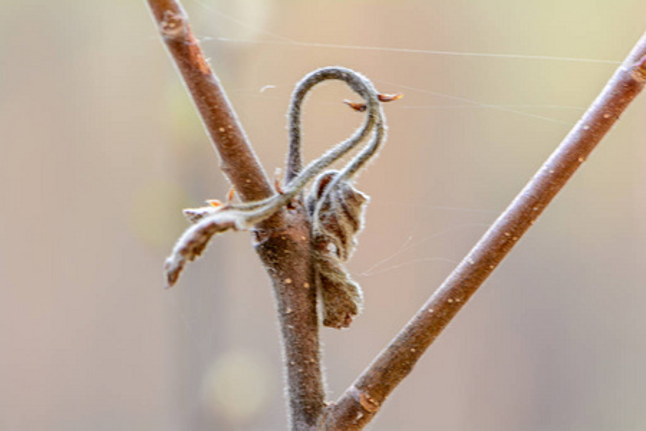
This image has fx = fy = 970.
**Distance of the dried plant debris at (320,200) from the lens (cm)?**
13.7 cm

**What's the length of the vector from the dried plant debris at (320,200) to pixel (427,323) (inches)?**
0.9 in

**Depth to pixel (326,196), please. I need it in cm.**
13.7 cm

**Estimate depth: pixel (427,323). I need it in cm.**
13.9 cm

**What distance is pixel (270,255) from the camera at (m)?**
0.137 m

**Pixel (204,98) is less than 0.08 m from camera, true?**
No

